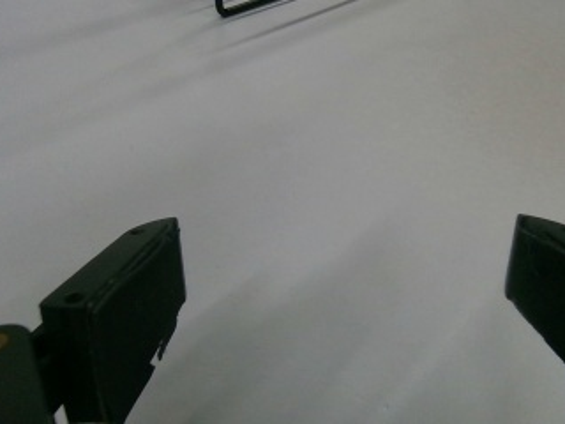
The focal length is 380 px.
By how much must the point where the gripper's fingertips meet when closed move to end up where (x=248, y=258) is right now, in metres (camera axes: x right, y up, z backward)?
(-0.029, -0.009, -0.028)

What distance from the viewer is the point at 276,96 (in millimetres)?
191

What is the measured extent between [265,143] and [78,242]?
84 millimetres

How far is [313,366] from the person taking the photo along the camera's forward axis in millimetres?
121

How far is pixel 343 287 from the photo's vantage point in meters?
0.14

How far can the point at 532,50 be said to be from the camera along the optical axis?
235mm

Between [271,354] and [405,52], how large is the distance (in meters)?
0.19

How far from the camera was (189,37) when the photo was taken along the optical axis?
0.699 ft

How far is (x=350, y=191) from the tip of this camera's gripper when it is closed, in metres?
0.05

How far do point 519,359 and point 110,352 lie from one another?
128 mm

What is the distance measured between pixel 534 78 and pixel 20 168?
268 millimetres

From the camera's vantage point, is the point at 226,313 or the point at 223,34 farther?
the point at 223,34

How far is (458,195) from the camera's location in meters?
0.16

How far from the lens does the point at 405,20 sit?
9.55 inches

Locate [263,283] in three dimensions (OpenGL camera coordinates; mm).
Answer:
(-6, -25, -136)

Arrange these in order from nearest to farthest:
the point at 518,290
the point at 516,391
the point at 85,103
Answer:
1. the point at 518,290
2. the point at 516,391
3. the point at 85,103

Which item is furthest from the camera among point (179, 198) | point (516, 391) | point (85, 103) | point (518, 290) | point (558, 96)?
point (558, 96)

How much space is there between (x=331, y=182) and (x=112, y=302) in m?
0.11

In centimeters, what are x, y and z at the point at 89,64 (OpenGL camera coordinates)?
(-9.5, 7.3, -19.4)

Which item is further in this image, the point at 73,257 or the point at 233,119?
the point at 233,119

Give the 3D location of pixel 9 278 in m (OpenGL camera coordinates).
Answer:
(-0.090, -0.022, -0.131)

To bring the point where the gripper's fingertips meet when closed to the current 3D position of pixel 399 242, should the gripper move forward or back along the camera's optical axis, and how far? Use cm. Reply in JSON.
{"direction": "forward", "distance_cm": 3.6}

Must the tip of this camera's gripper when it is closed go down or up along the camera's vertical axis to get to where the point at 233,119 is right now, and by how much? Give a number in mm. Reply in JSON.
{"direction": "up", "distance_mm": 51}

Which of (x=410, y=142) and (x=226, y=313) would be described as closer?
(x=226, y=313)

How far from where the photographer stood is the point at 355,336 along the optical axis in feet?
0.41

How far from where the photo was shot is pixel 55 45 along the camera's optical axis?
0.659ft

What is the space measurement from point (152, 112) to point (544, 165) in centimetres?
18.8
